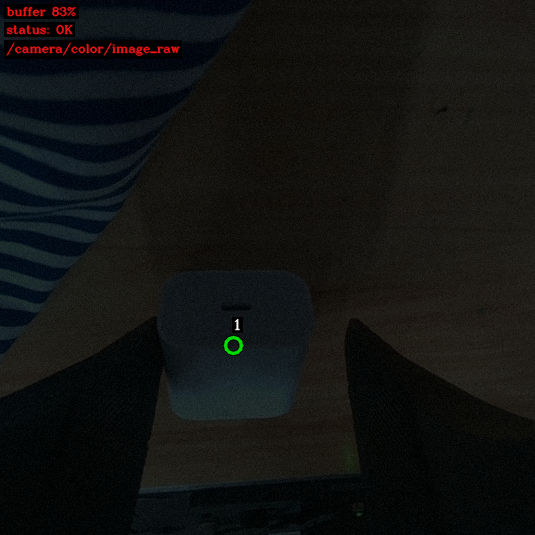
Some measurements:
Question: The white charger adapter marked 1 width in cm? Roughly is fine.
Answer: 4 cm

